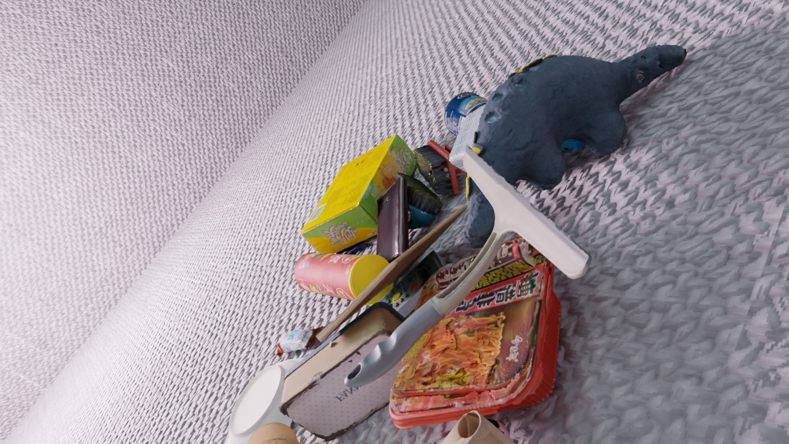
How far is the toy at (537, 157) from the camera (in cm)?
63.8
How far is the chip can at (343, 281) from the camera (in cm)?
87.4
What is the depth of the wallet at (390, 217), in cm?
84.5
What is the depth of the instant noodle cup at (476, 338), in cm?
53.3
